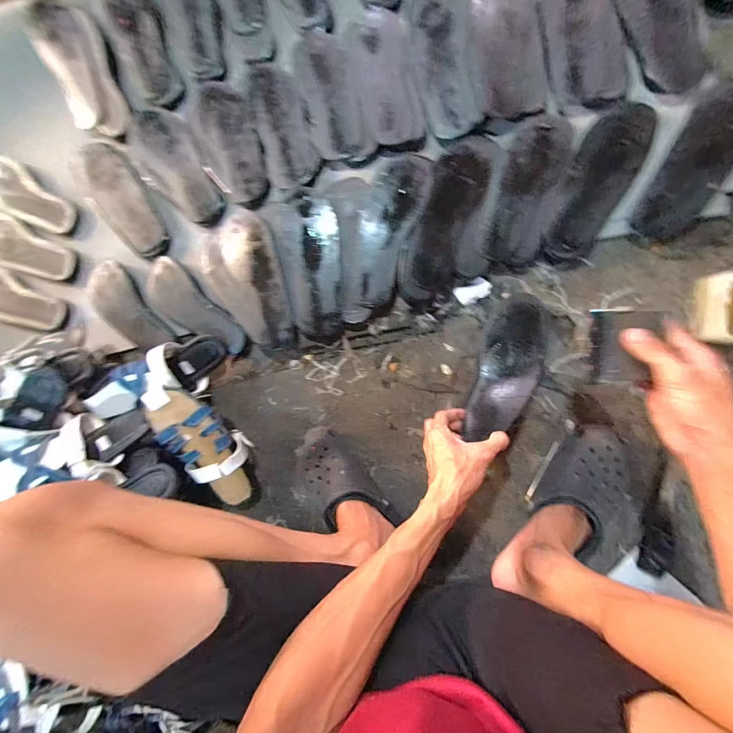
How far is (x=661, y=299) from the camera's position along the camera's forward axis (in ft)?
1.687

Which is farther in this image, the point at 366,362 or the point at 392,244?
the point at 366,362

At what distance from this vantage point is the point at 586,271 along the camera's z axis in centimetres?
53.4

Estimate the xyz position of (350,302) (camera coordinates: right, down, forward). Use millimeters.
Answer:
(-25, -103, 531)

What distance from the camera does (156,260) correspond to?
24.14 inches

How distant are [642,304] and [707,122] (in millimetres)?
269

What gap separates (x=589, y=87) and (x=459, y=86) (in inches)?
7.88

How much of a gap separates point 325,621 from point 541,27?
0.869 meters

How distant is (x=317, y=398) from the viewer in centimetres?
58.3

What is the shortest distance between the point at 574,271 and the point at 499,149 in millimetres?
229

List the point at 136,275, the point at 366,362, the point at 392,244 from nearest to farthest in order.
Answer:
the point at 392,244
the point at 366,362
the point at 136,275

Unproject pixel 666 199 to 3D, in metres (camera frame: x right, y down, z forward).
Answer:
(0.452, -0.252, 0.497)

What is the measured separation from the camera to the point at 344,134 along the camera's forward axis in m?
0.547

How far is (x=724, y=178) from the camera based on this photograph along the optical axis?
1.629 feet

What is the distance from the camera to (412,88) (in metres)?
0.540

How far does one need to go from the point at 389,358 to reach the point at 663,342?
344mm

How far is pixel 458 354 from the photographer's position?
0.544 meters

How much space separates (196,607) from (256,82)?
2.593 feet

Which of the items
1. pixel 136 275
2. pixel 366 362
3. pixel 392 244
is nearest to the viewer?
pixel 392 244

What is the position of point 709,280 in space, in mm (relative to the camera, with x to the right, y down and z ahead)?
(506, -126, 487)

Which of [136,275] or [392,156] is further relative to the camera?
[136,275]

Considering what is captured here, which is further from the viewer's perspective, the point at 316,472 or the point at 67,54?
the point at 67,54

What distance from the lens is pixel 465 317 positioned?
1.816 ft
